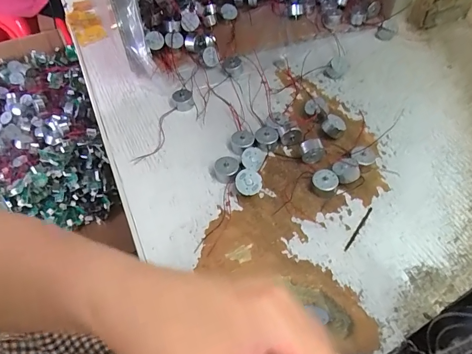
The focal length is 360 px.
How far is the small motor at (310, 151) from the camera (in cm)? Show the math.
Edge pixels: (312, 138), (312, 163)
True size ≈ 2.5 cm
Apparent size = 163 - 138 = 25 px
Distance = focal length * true size / apparent size = 360 * 2.5 / 25 = 36.0 cm
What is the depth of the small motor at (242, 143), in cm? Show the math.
Edge pixels: (240, 130), (240, 154)
True size ≈ 2.5 cm
Apparent size = 154 - 130 = 24 px
Distance = focal length * true size / apparent size = 360 * 2.5 / 24 = 37.5 cm
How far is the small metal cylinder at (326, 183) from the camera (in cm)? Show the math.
Edge pixels: (325, 169), (325, 197)
True size ≈ 2.7 cm
Apparent size = 197 - 169 = 28 px
Distance = focal length * true size / apparent size = 360 * 2.7 / 28 = 34.7 cm
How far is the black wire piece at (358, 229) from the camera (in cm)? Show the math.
Edge pixels: (372, 207), (345, 251)
True size ≈ 4.5 cm
Apparent size = sqrt((372 - 345)^2 + (251 - 207)^2) = 52 px
Distance = focal length * true size / apparent size = 360 * 4.5 / 52 = 31.2 cm
